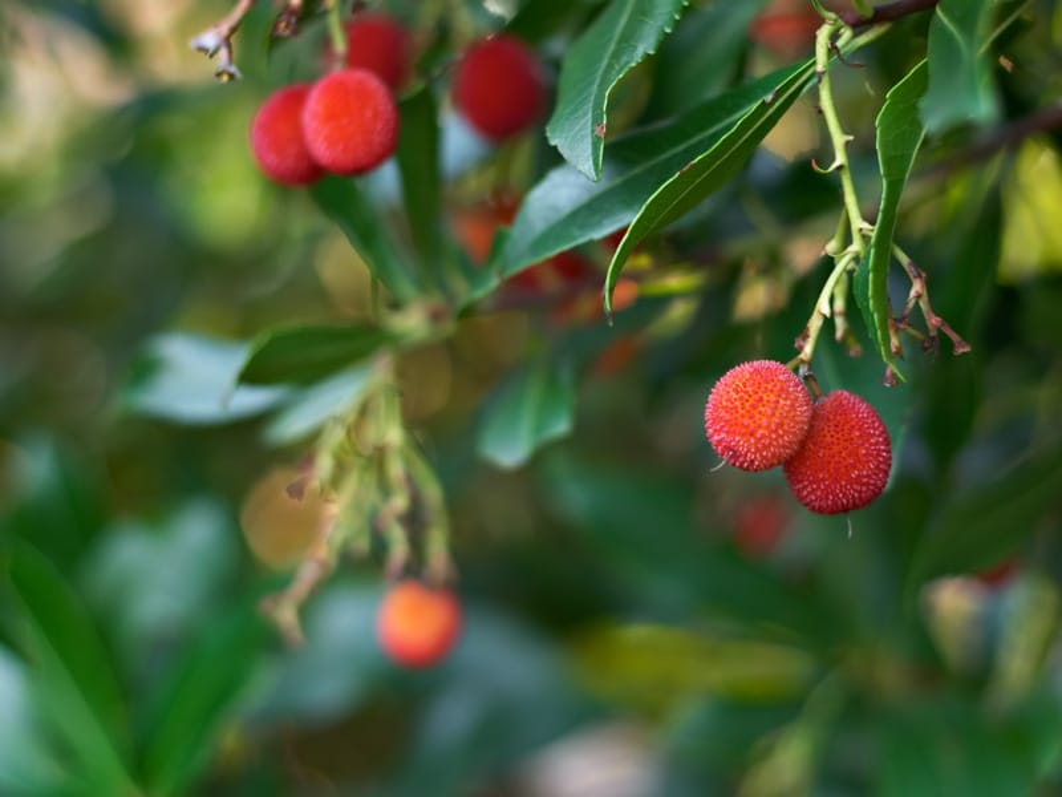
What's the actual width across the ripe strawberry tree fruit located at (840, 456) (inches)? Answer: 0.8
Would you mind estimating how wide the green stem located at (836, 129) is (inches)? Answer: 0.1
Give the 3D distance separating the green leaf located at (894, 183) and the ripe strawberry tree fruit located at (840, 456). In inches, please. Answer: 1.8
